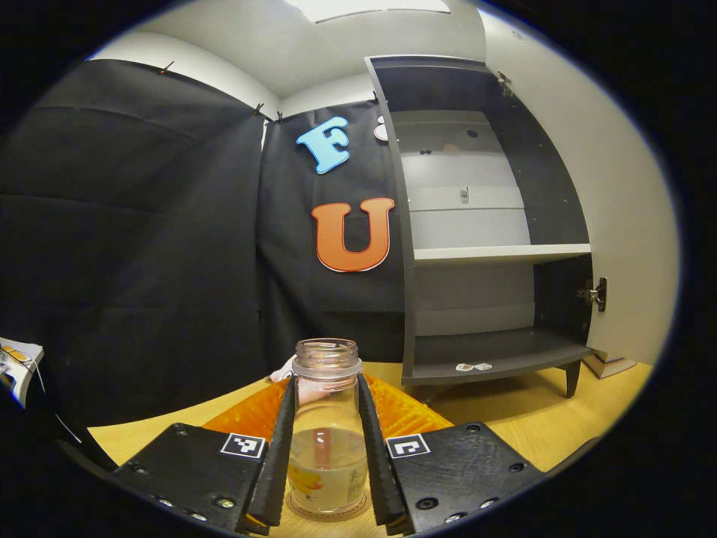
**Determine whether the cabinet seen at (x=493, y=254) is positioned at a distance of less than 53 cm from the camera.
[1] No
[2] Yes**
2

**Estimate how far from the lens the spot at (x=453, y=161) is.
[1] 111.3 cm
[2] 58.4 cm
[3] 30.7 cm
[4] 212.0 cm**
2

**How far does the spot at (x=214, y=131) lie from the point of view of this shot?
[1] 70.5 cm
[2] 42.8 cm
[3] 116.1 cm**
1

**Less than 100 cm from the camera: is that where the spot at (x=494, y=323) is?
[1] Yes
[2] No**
1

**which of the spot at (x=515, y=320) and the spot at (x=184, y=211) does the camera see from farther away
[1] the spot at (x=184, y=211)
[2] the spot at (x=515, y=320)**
1

